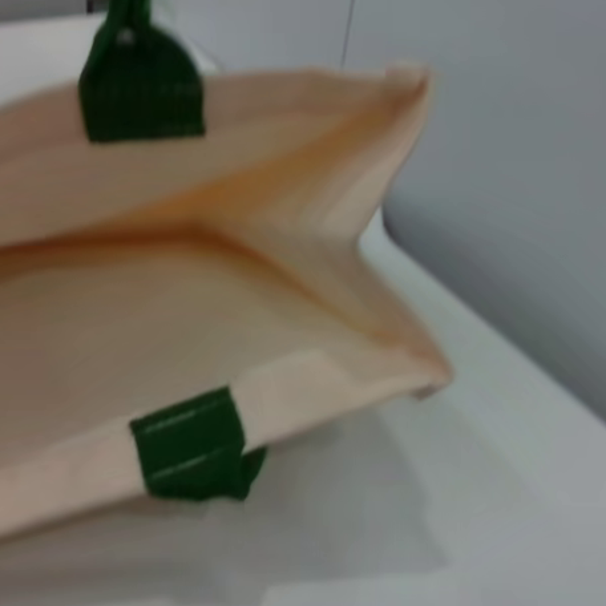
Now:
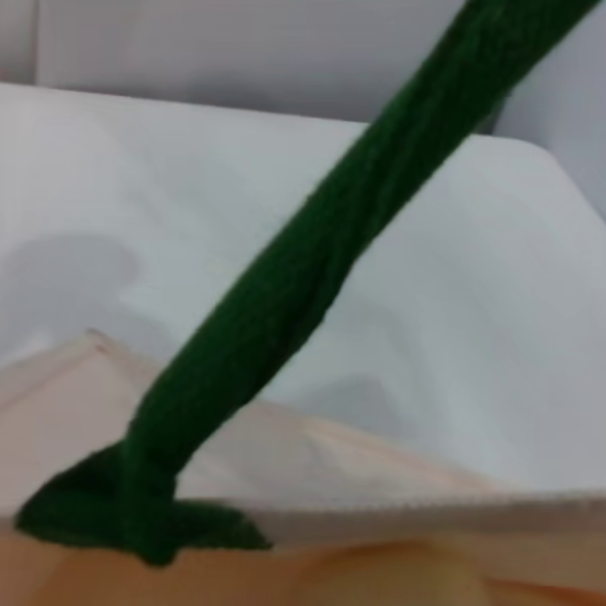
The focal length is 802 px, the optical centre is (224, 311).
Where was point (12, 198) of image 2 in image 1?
out of view
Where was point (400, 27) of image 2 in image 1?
out of view
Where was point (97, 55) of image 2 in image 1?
out of view
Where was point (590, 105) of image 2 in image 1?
out of view
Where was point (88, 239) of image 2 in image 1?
out of view
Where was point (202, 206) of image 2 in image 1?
out of view
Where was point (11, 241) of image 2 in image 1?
out of view
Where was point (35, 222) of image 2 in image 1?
out of view
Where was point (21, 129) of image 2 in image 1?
out of view
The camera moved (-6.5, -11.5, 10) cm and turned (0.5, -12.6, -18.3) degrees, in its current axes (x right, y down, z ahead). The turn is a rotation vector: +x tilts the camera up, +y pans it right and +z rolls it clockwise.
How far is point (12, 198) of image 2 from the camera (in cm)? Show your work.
In image 1: out of view, so can't triangulate
Estimated depth ≈ 44.3 cm
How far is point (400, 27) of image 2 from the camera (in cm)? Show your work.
In image 1: out of view, so can't triangulate
Estimated depth ≈ 60.1 cm
